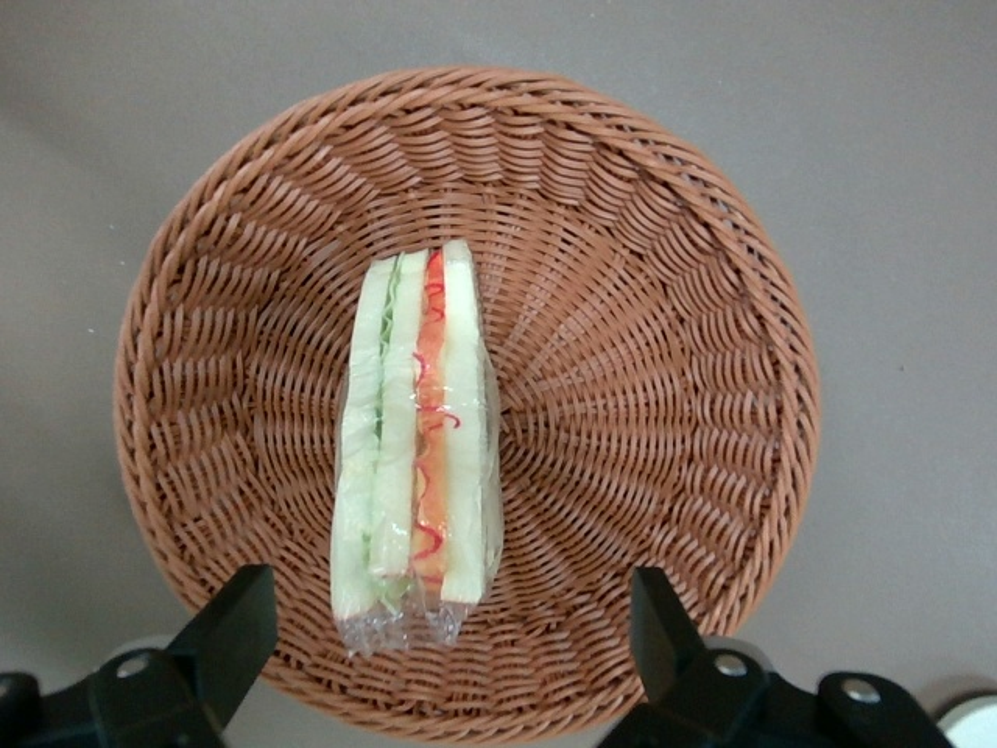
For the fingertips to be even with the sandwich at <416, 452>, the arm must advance 44 millimetres.
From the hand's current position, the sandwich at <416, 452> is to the left.
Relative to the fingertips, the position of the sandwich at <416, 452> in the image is higher.
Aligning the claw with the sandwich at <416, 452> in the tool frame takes 17 millimetres left and 22 millimetres up.
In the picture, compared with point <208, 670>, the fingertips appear higher.
